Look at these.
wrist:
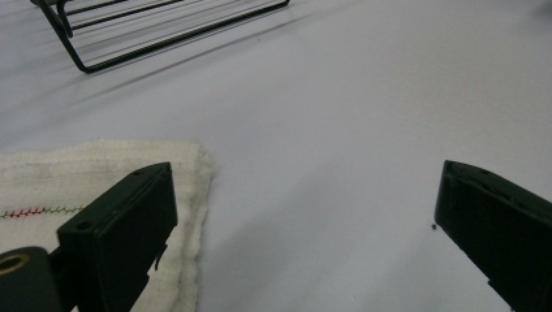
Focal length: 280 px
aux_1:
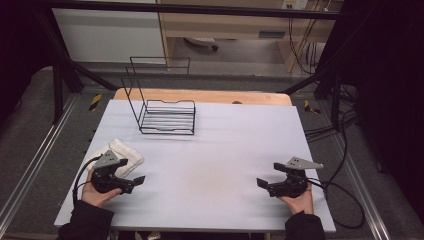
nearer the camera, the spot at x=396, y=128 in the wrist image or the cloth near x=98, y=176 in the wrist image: the cloth near x=98, y=176 in the wrist image
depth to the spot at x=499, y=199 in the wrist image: 68 mm
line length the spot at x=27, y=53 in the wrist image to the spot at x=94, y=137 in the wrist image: 104 mm
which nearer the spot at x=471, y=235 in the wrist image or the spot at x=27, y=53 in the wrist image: the spot at x=471, y=235 in the wrist image
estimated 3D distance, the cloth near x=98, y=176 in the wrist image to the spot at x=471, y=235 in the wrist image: 173 mm
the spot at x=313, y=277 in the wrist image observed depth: 137 mm
